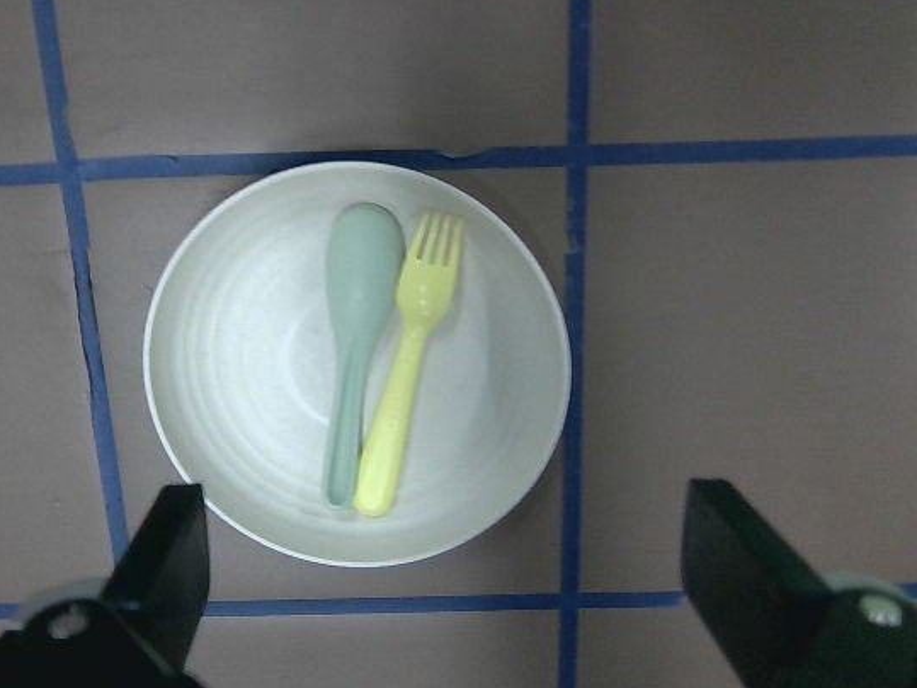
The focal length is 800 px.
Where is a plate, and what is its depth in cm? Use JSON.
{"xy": [239, 348], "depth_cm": 39.3}
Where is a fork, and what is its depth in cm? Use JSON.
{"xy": [424, 292], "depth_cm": 36.8}
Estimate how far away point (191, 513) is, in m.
0.13
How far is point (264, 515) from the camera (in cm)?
40.3
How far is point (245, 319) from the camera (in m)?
0.39
